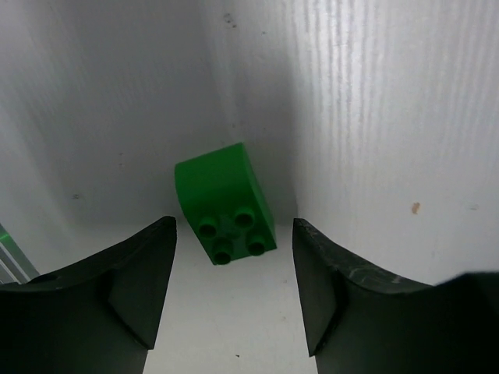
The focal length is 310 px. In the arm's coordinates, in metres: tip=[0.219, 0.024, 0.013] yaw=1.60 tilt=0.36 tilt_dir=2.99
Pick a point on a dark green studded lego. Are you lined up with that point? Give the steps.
Dark green studded lego: at (226, 210)
Going straight down, the gripper lands at: (232, 224)
Gap right in the image ≈ -0.002 m
Gap up in the image ≈ 0.018 m
Image right, in the arm's axes = (cos(yaw), sin(yaw)) = (cos(1.60), sin(1.60)) = (-0.029, 1.000)
Image up, in the arm's axes = (-sin(yaw), cos(yaw)) = (-1.000, -0.029)
Move = gap right × image right + gap up × image up = -0.002 × (-0.029, 1.000) + 0.018 × (-1.000, -0.029) = (-0.018, -0.003) m
Target = tip + move = (0.219, 0.024) + (-0.018, -0.003) = (0.201, 0.021) m
Length of the move = √((-0.018)² + (-0.003)²) = 0.018 m
Lined up (within 0.02 m)? 0.018 < 0.02, so yes
